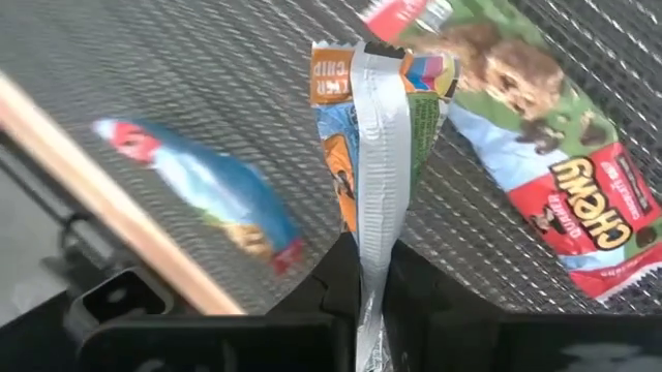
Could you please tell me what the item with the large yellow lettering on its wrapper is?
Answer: It is a wrapped Chewy snack bar.
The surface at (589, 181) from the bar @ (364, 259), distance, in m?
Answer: 0.087
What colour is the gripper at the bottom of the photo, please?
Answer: Black.
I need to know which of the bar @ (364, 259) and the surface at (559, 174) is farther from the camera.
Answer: surface at (559, 174)
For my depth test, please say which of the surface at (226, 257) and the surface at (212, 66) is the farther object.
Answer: surface at (226, 257)
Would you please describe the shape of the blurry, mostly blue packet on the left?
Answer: It is long and narrow, with tapered ends.
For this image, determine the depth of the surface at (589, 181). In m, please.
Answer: 0.115
